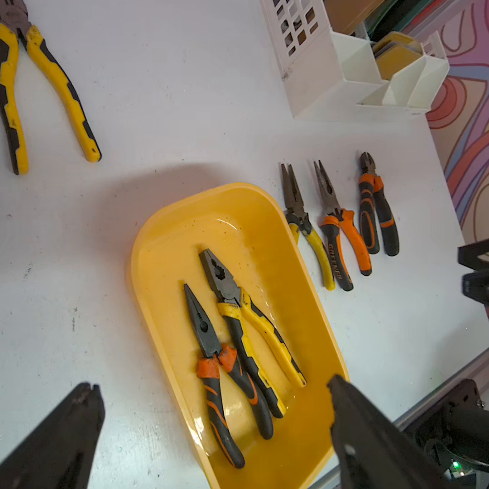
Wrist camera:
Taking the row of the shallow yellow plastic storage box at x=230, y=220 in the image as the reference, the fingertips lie below it.
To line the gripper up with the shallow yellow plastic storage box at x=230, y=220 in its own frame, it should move 0.9 inches to the right and 2.3 inches down.
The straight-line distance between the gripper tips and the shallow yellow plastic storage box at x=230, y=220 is 9.9 inches.
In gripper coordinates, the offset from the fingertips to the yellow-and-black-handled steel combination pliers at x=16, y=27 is 6.7 inches to the left, 4.5 inches up and 9.8 inches forward.
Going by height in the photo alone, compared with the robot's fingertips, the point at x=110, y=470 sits lower.
